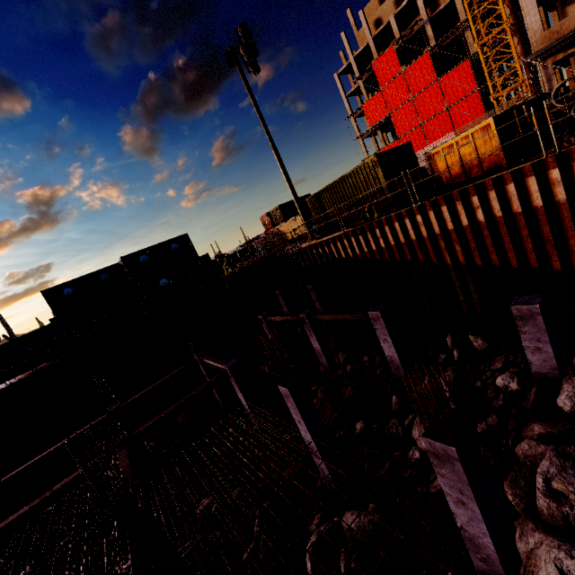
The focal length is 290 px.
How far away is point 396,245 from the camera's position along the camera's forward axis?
12.4 meters

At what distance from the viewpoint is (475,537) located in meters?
5.26

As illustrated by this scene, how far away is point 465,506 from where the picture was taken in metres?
5.09

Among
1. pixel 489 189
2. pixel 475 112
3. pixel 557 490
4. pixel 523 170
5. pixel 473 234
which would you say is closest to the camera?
pixel 557 490

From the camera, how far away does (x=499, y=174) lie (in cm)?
880

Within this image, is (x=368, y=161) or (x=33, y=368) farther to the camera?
(x=33, y=368)

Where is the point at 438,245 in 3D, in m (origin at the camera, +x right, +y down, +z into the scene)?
(5.88, -1.62, 11.17)

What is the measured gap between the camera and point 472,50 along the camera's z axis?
1459 inches

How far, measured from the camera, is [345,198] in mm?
15055

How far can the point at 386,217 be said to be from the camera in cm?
1223

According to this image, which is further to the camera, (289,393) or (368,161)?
(368,161)

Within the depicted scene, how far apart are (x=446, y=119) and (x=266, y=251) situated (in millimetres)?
32013

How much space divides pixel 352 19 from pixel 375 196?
56.2 m

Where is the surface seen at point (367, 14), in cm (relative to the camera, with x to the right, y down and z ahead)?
(1426, -4890, 5156)

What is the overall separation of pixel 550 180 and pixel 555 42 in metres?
13.5

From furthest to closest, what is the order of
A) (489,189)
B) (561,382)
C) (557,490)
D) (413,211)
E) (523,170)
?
(413,211) → (489,189) → (523,170) → (561,382) → (557,490)

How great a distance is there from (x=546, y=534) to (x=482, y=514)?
6.29 ft

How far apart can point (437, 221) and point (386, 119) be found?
172 feet

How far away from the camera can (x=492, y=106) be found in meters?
38.3

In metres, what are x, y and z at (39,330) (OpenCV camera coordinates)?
(-16.24, 2.80, 18.86)

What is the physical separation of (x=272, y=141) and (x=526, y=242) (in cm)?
1308

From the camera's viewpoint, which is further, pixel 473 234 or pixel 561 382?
pixel 473 234

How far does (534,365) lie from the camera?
26.3 feet
